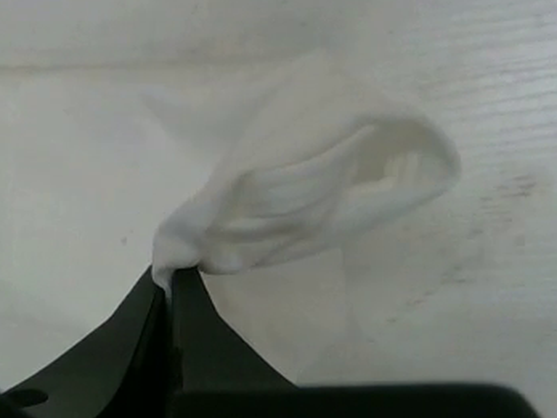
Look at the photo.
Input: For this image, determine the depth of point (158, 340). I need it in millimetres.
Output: 103 millimetres
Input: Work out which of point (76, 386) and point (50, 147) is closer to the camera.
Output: point (76, 386)
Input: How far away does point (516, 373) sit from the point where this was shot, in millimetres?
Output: 242 millimetres
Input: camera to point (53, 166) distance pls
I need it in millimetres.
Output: 311 millimetres
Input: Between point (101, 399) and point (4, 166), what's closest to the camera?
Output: point (101, 399)
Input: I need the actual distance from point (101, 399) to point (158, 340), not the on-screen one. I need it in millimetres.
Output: 32 millimetres
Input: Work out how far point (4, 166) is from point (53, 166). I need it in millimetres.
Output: 34 millimetres
